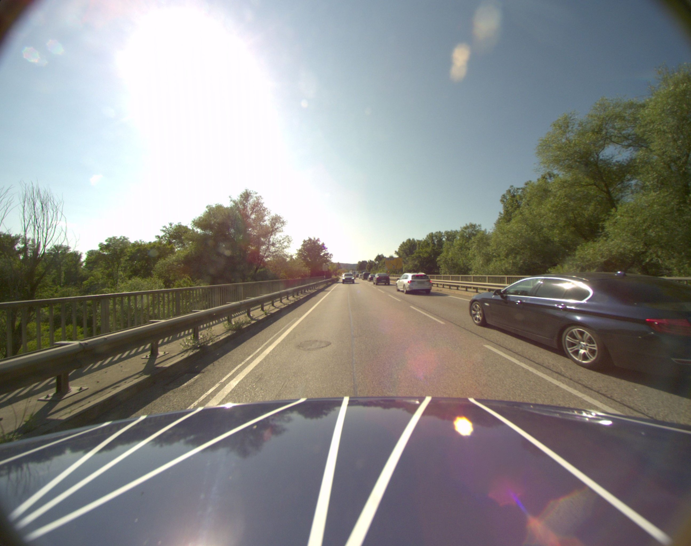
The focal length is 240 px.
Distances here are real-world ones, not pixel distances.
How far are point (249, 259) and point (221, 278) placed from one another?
12.9ft

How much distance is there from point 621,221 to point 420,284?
11.9 m

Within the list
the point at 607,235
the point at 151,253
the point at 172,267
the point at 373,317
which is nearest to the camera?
the point at 373,317

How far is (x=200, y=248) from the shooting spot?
33224 millimetres

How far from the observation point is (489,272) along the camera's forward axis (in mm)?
19137

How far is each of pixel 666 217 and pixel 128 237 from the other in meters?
85.7

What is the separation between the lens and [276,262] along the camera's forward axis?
107 feet

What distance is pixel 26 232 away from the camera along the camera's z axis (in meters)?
13.9

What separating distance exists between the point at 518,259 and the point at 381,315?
46.3 ft

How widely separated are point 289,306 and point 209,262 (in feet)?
71.5

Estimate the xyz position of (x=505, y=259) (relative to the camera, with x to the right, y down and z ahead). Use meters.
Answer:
(11.68, -1.22, 17.87)

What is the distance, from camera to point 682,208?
1330 centimetres

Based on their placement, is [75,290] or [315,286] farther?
[75,290]

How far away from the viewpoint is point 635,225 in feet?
41.3

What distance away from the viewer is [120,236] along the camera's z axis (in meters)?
60.6

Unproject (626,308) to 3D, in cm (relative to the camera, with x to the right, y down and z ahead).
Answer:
(362, 42, 314)

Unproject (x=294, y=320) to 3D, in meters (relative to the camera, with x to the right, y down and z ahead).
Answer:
(-1.92, 1.64, 8.92)

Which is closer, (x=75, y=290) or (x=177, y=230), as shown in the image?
(x=75, y=290)

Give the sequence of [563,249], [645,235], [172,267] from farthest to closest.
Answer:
[172,267]
[563,249]
[645,235]

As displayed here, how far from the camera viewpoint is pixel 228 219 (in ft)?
90.7

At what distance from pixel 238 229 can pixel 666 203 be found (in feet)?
112

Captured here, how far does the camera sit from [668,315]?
303 cm

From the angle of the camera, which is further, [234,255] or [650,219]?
[234,255]
